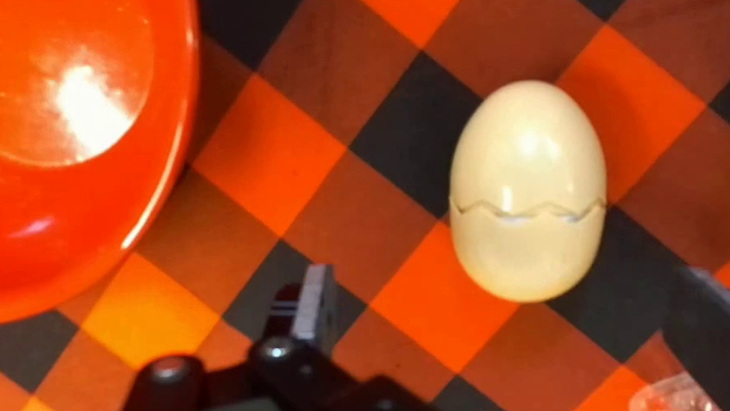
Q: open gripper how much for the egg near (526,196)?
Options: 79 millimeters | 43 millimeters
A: 43 millimeters
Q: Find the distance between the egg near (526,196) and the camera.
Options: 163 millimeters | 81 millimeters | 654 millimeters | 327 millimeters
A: 163 millimeters
